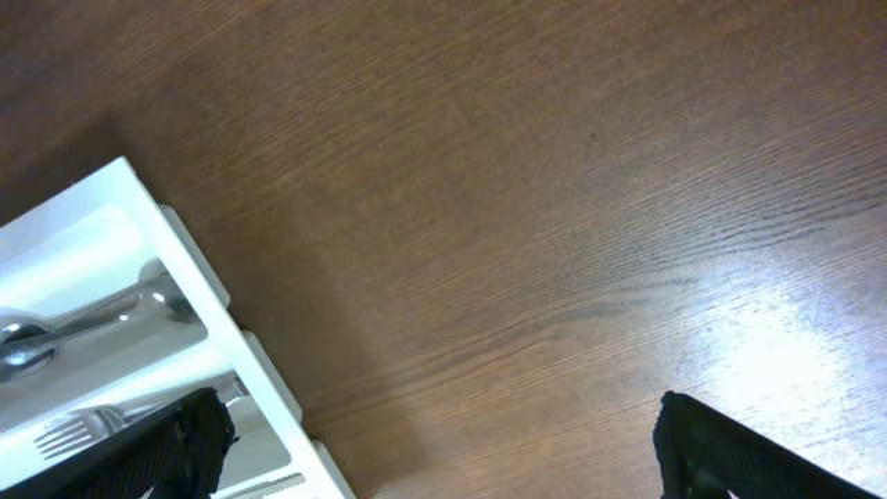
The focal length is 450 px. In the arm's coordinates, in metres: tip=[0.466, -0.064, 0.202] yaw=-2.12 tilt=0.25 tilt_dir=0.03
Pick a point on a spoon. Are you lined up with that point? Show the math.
Spoon: pixel (29, 348)
Going straight down, the gripper lands at: (485, 231)
Error right in the image ≈ -0.368 m
Error up in the image ≈ -0.108 m
Image right, in the arm's axes = (cos(yaw), sin(yaw)) = (cos(-2.12), sin(-2.12)) = (-0.522, -0.853)
Image up, in the arm's axes = (-sin(yaw), cos(yaw)) = (0.853, -0.522)
Move = error right × image right + error up × image up = -0.368 × (-0.522, -0.853) + (-0.108) × (0.853, -0.522) = (0.100, 0.370) m
New position = tip + move = (0.466, -0.064) + (0.100, 0.370) = (0.566, 0.306) m
Distance to move = √(0.100² + 0.370²) = 0.383 m
Lined up (within 0.02 m)? 0.383 ≥ 0.02, so no
